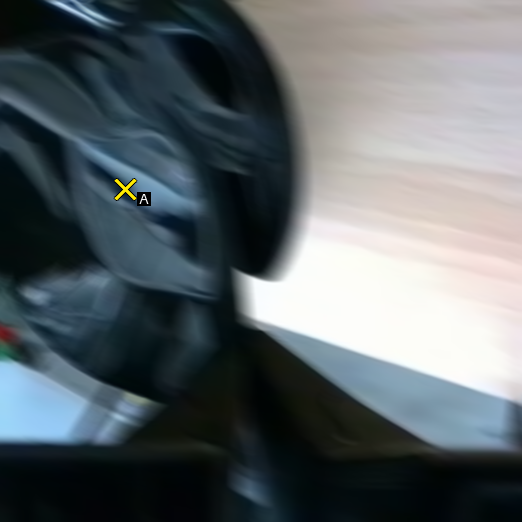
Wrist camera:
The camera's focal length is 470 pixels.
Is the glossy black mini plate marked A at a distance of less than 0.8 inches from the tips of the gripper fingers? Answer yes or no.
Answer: no
